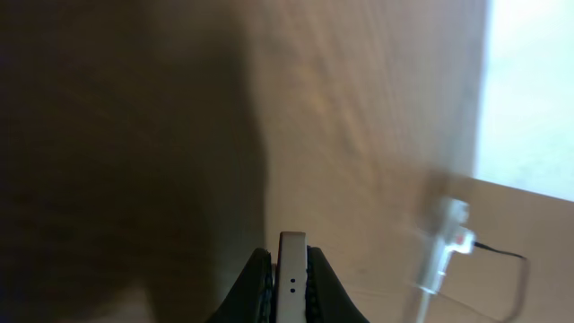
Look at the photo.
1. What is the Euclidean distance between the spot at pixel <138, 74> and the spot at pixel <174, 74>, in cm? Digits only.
0.9
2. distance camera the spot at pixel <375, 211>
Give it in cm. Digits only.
23.8
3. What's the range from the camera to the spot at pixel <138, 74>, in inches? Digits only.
2.7
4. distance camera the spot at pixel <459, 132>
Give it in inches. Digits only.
19.3
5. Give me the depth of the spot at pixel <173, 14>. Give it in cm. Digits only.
7.2
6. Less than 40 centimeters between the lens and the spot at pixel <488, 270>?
nope
